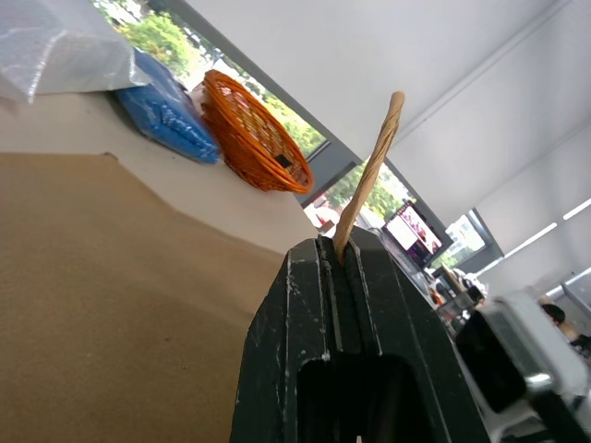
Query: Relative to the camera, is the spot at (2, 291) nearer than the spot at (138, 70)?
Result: Yes
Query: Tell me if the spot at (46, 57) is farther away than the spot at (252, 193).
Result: No
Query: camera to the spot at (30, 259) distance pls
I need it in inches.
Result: About 6.2 in.
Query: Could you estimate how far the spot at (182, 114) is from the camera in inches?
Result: Maybe 16.9 in.
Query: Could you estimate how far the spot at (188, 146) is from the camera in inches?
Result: Close to 17.8 in.
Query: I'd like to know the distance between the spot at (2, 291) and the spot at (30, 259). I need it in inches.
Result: ~0.8 in
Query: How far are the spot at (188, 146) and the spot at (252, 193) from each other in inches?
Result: roughly 5.7 in
